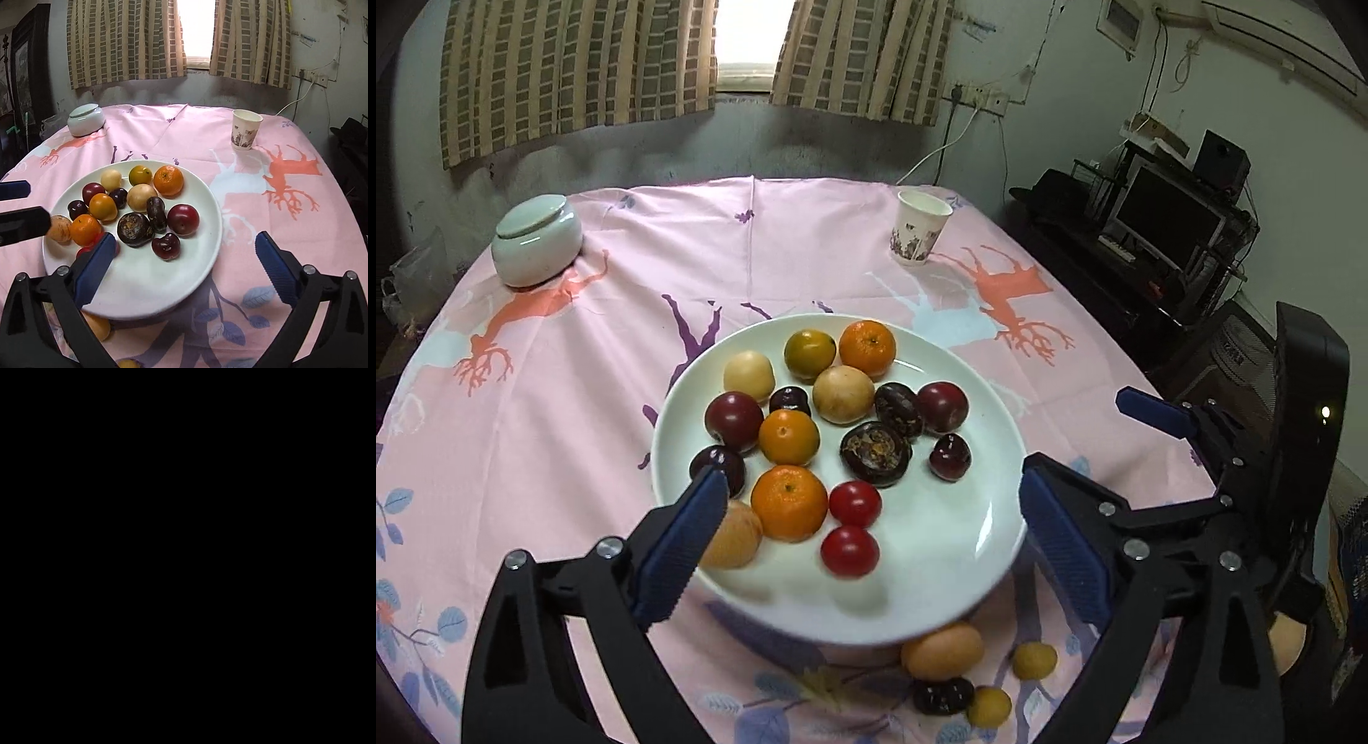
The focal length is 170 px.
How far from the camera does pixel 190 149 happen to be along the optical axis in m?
0.399

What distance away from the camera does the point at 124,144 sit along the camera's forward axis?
1.379 feet

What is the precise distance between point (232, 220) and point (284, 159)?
220 millimetres

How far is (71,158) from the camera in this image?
0.391m

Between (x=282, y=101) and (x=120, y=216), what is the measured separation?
3.643 feet

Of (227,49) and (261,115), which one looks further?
(227,49)

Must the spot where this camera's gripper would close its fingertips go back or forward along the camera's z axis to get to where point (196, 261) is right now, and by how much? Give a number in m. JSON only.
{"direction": "forward", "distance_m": 0.057}

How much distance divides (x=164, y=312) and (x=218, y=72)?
1.028 m

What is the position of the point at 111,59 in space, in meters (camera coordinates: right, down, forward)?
(-0.511, -0.870, 0.910)

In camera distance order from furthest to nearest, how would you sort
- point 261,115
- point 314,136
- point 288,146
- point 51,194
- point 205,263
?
1. point 314,136
2. point 261,115
3. point 288,146
4. point 51,194
5. point 205,263

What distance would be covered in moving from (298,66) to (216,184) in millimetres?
1044

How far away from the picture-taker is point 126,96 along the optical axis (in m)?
1.104

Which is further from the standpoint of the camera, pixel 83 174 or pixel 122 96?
pixel 122 96

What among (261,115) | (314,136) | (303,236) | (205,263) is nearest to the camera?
(205,263)

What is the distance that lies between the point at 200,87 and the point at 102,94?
751 millimetres

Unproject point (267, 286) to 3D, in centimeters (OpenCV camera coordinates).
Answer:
(9.7, 11.9, 16.0)

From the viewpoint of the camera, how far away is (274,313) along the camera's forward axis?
134 mm

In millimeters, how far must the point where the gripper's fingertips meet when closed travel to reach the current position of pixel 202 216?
108

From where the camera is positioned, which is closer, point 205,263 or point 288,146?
point 205,263

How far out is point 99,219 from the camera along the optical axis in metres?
0.220

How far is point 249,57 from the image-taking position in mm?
670

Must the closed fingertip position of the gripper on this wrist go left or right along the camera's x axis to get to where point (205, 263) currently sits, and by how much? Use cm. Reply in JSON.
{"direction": "right", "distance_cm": 2.0}

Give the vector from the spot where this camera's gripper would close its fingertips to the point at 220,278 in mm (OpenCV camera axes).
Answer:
(39, 73, 49)

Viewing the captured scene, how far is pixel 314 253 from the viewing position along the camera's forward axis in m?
0.177

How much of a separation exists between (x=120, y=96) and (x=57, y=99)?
75.0 cm

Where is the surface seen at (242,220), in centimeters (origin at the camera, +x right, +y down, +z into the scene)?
(8.5, 5.4, 24.0)

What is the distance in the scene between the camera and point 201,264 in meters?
0.175
